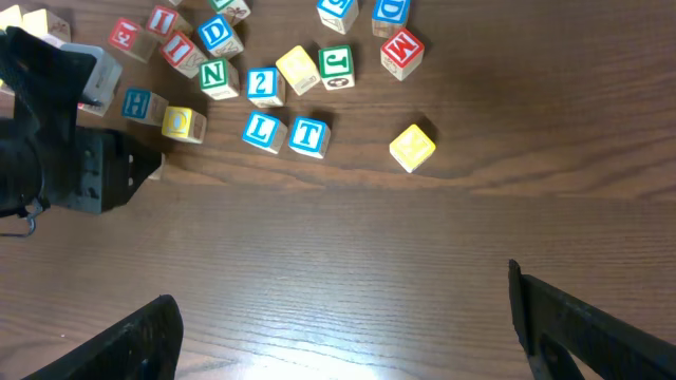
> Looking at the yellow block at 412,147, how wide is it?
~3.2 cm
